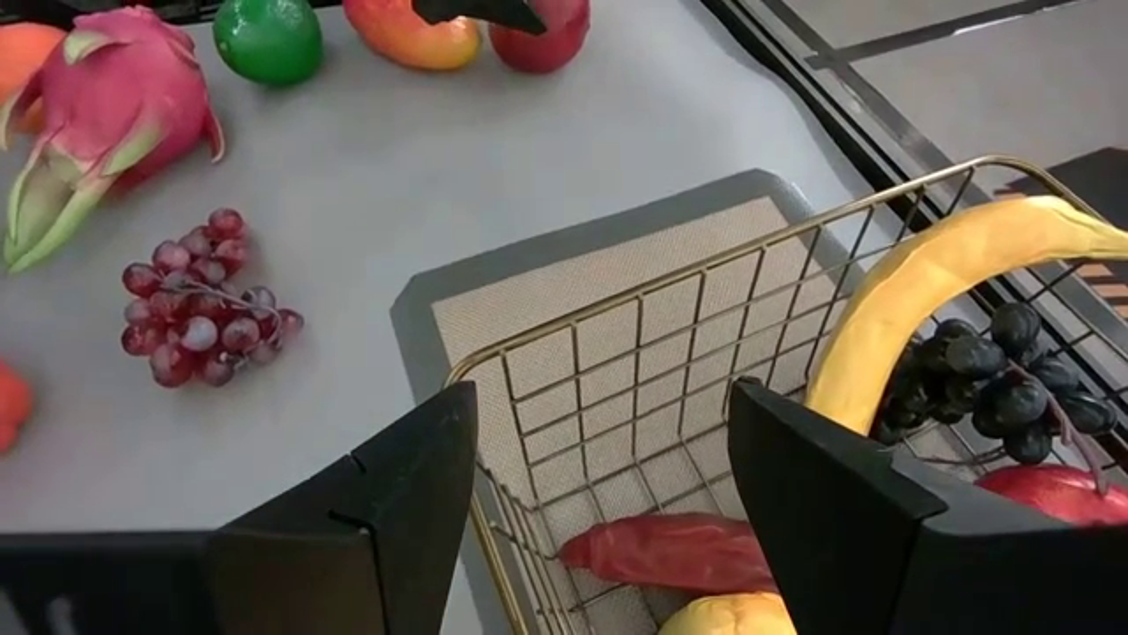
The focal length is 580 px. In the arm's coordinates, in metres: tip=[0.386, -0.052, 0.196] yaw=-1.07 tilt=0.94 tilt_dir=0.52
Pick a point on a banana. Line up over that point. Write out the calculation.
Banana: at (952, 284)
Going straight down, the gripper lands at: (591, 573)
Gap right in the image ≈ 0.156 m
Gap up in the image ≈ 0.102 m
Image right, in the arm's axes = (cos(yaw), sin(yaw)) = (cos(-1.07), sin(-1.07)) = (0.480, -0.877)
Image up, in the arm's axes = (-sin(yaw), cos(yaw)) = (0.877, 0.480)
Move = gap right * image right + gap up * image up = 0.156 * (0.480, -0.877) + 0.102 * (0.877, 0.480) = (0.164, -0.088) m
Target = tip + move = (0.386, -0.052) + (0.164, -0.088) = (0.550, -0.140) m
Distance to move = sqrt(0.164^2 + (-0.088)^2) = 0.186 m
Already lined up (within 0.02 m)? 0.186 >= 0.02, so no
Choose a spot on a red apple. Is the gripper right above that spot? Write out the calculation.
Red apple: at (1067, 494)
Going straight down, the gripper lands at: (591, 573)
Gap right in the image ≈ 0.191 m
Gap up in the image ≈ 0.022 m
Image right, in the arm's axes = (cos(yaw), sin(yaw)) = (cos(-1.07), sin(-1.07)) = (0.480, -0.877)
Image up, in the arm's axes = (-sin(yaw), cos(yaw)) = (0.877, 0.480)
Move = gap right * image right + gap up * image up = 0.191 * (0.480, -0.877) + 0.022 * (0.877, 0.480) = (0.111, -0.157) m
Target = tip + move = (0.386, -0.052) + (0.111, -0.157) = (0.497, -0.209) m
Distance to move = sqrt(0.111^2 + (-0.157)^2) = 0.192 m
Lined up (within 0.02 m)? 0.192 >= 0.02, so no
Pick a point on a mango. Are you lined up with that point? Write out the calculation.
Mango: at (415, 27)
Going straight down, the gripper lands at: (591, 573)
Gap right in the image ≈ -0.126 m
Gap up in the image ≈ 0.370 m
Image right, in the arm's axes = (cos(yaw), sin(yaw)) = (cos(-1.07), sin(-1.07)) = (0.480, -0.877)
Image up, in the arm's axes = (-sin(yaw), cos(yaw)) = (0.877, 0.480)
Move = gap right * image right + gap up * image up = -0.126 * (0.480, -0.877) + 0.370 * (0.877, 0.480) = (0.264, 0.288) m
Target = tip + move = (0.386, -0.052) + (0.264, 0.288) = (0.650, 0.236) m
Distance to move = sqrt(0.264^2 + 0.288^2) = 0.391 m
Lined up (within 0.02 m)? 0.391 >= 0.02, so no
